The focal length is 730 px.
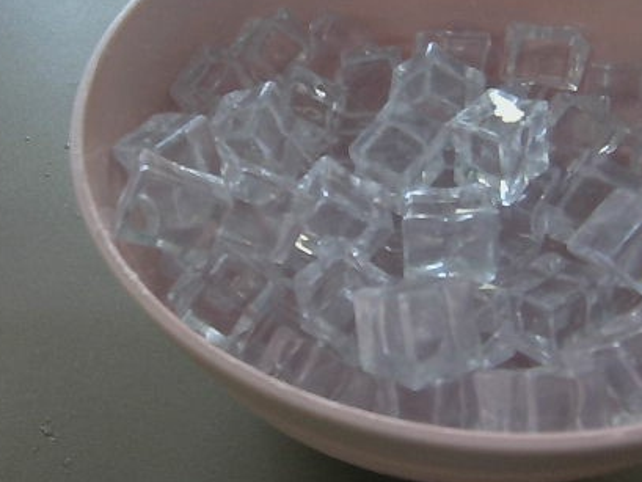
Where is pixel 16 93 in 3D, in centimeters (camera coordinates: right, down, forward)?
(-14.7, -7.1, 34.4)

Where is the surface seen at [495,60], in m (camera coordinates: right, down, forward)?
(0.062, -0.065, 0.264)

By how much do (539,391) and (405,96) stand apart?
0.101 meters

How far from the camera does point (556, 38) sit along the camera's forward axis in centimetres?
26.1

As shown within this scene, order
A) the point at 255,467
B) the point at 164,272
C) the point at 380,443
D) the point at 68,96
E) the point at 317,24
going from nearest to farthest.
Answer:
the point at 380,443 < the point at 164,272 < the point at 255,467 < the point at 317,24 < the point at 68,96

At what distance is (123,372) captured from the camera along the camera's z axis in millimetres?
248

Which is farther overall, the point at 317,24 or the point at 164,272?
the point at 317,24

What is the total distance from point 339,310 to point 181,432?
0.270 feet

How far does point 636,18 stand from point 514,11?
4.0 centimetres

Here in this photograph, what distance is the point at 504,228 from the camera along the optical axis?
208 millimetres

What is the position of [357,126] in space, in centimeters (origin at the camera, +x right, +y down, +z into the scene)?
(1.1, -3.6, 23.2)

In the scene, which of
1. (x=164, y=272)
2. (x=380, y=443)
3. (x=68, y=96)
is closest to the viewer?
(x=380, y=443)

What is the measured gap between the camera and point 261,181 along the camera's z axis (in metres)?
0.197

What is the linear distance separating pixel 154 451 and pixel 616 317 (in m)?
0.142

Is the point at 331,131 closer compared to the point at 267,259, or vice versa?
the point at 267,259

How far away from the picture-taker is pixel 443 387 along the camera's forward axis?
0.173 meters

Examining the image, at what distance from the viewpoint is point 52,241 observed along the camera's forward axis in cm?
28.6

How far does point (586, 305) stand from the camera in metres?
0.192

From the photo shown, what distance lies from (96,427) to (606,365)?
157mm

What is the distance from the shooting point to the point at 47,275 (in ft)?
0.904

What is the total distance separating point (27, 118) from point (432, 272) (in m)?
0.223

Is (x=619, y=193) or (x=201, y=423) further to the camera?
(x=201, y=423)

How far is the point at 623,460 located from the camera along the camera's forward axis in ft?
0.467
